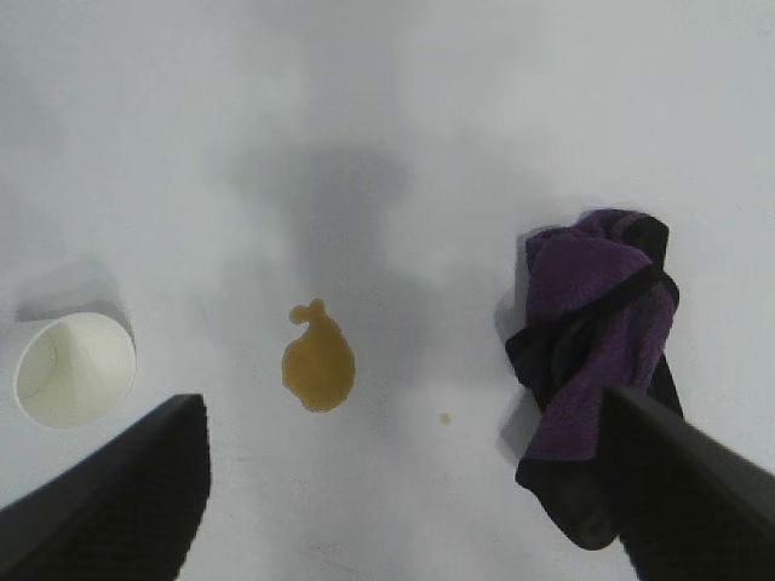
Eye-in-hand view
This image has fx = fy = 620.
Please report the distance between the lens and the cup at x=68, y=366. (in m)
0.383 meters.

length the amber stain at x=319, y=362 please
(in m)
I'd say 0.058 meters.

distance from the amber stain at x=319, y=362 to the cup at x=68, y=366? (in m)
roughly 0.170 meters

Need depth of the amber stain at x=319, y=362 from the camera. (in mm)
The amber stain at x=319, y=362 sits about 327 millimeters away.

